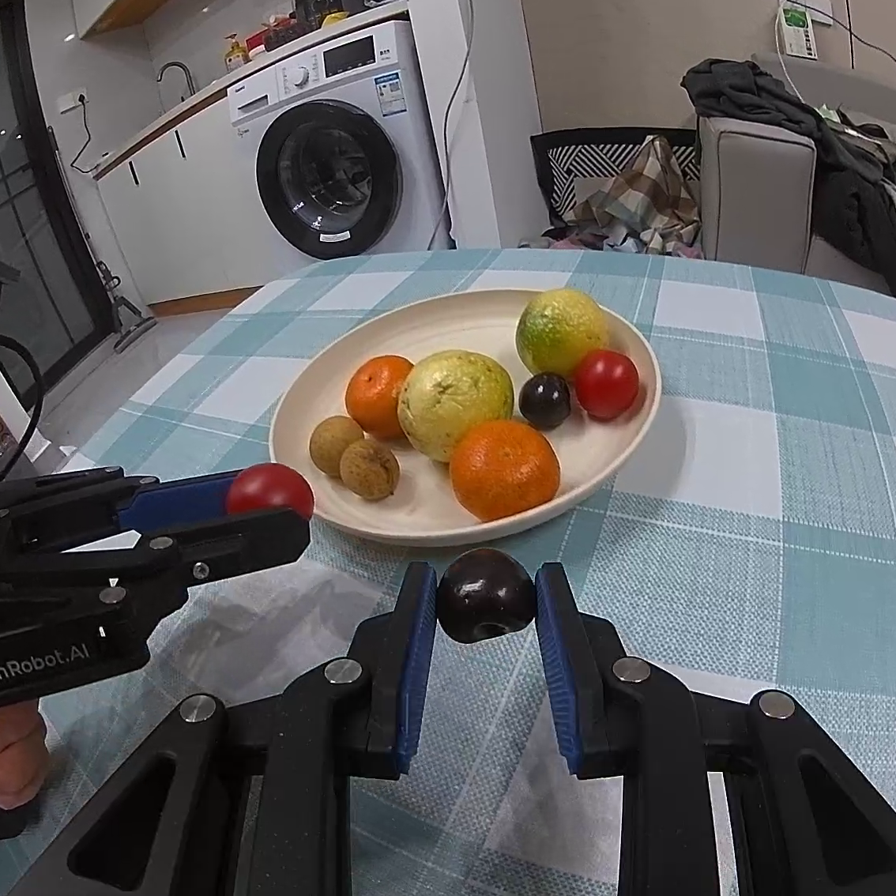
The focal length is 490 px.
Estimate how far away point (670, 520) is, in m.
0.188
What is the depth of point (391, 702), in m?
0.074
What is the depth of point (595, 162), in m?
1.301
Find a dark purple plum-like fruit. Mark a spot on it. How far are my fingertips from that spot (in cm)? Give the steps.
Where the fingertips would meet: pixel (487, 595), depth ≈ 12.9 cm
Dark purple plum-like fruit: pixel (485, 596), depth ≈ 11.5 cm
Ahead = object depth − fingertip depth = 11.5 − 12.9 = -1.4 cm
Right of the fingertips ≈ -0.1 cm
Down from the fingertips ≈ -0.4 cm
Distance = √(ahead² + right² + down²) = √((-1.4)² + (-0.1)² + (-0.4)²) = 1.5 cm
